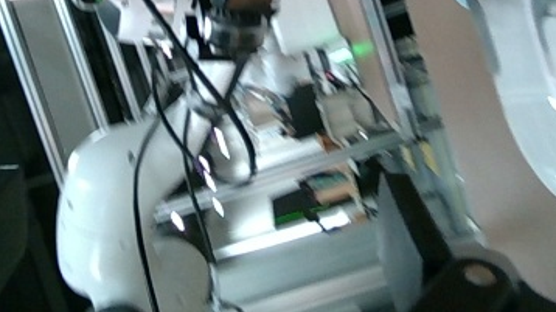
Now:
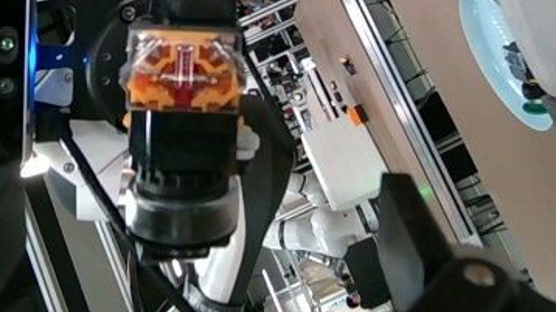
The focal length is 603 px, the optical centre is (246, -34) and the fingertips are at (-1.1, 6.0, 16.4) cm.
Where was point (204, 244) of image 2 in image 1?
[243, 51]
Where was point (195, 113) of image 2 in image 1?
out of view
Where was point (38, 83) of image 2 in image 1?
out of view
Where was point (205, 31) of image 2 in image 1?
out of view
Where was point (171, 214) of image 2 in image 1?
[230, 34]
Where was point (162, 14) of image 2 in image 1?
out of view
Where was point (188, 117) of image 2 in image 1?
out of view
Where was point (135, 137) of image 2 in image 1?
out of view
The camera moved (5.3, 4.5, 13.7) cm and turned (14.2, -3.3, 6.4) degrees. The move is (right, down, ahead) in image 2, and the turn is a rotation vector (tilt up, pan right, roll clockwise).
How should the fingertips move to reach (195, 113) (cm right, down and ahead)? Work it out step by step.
Match in image 1: out of view, so can't triangulate
Depth by eye: about 18.2 cm
Right of the camera = (x - centre x) * depth / focal length = (195 - 246) * 18.2 / 603 = -1.5 cm
Down from the camera = (y - centre y) * depth / focal length = (113 - (-34)) * 18.2 / 603 = 4.4 cm
From the fingertips = (right, down, depth) - fingertips = (-1.5, 4.4, 18.2) - (-1.1, 6.0, 16.4) = (-0.4, -1.6, 1.8) cm
Between the fingers? no
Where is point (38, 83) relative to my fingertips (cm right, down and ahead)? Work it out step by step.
Match in image 1: out of view, so can't triangulate
Depth by eye: about 35.5 cm
Right of the camera = (x - centre x) * depth / focal length = (38 - 246) * 35.5 / 603 = -12.2 cm
Down from the camera = (y - centre y) * depth / focal length = (83 - (-34)) * 35.5 / 603 = 6.9 cm
From the fingertips = (right, down, depth) - fingertips = (-12.2, 6.9, 35.5) - (-1.1, 6.0, 16.4) = (-11.1, 0.9, 19.1) cm
Between the fingers? no
